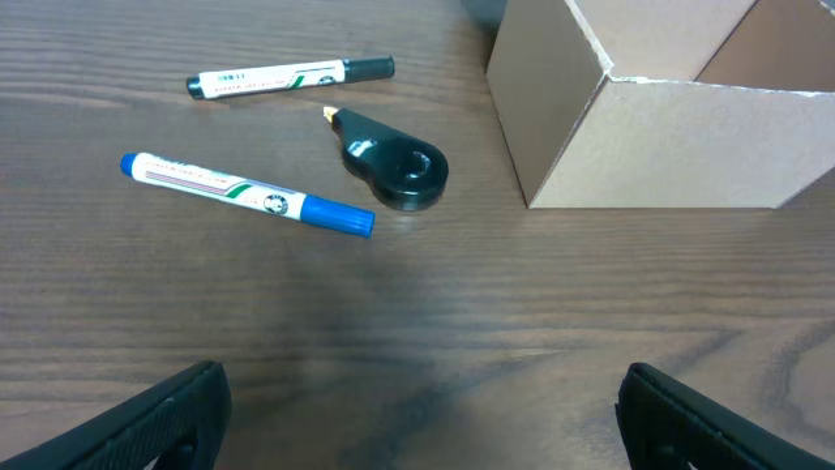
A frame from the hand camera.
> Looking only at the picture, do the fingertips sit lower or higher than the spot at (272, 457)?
higher
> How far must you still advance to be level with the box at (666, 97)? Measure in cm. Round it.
13
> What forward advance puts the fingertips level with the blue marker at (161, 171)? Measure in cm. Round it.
15
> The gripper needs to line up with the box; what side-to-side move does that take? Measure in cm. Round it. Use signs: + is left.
-11
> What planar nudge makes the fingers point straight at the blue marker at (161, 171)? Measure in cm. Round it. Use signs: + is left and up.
(14, 0)
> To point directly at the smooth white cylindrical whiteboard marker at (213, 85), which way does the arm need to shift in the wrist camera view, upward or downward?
up
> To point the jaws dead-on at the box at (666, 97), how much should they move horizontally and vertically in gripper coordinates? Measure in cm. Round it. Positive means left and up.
(-11, 4)
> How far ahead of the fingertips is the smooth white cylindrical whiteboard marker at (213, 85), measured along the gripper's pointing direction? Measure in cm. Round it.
21
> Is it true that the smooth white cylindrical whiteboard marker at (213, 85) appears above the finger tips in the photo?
yes
